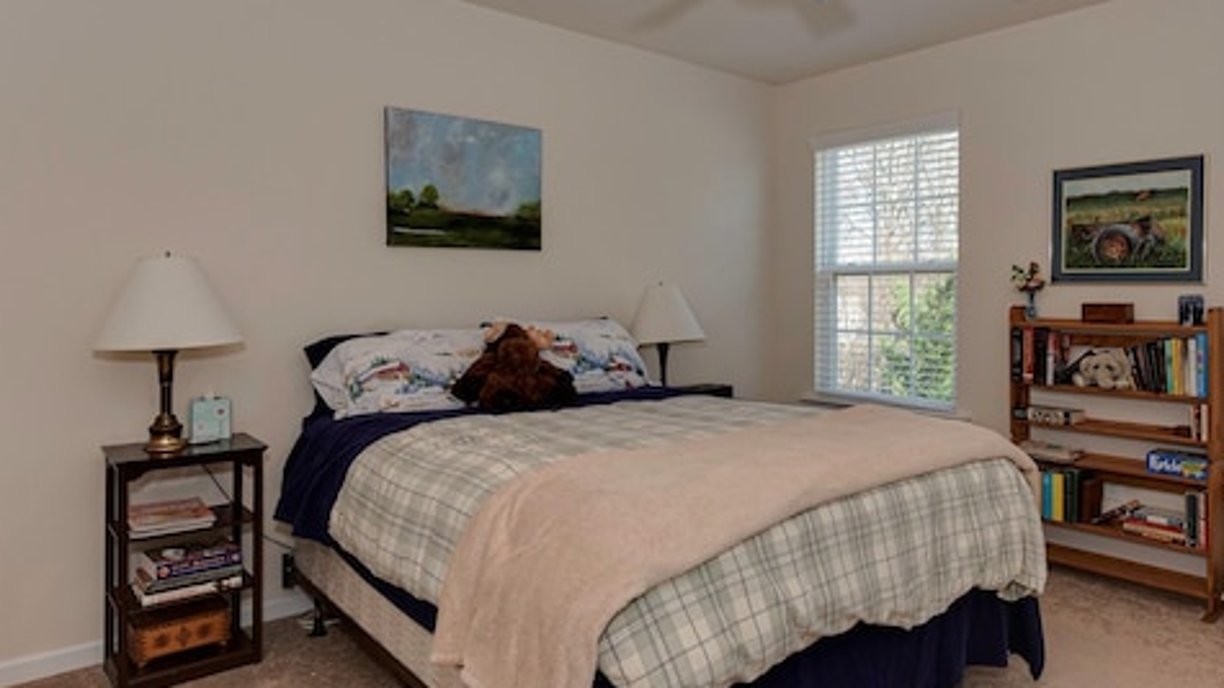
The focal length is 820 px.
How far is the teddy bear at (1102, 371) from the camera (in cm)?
367.4
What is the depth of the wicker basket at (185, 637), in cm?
271.9
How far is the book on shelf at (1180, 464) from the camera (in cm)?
342.6
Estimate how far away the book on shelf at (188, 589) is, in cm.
271.8
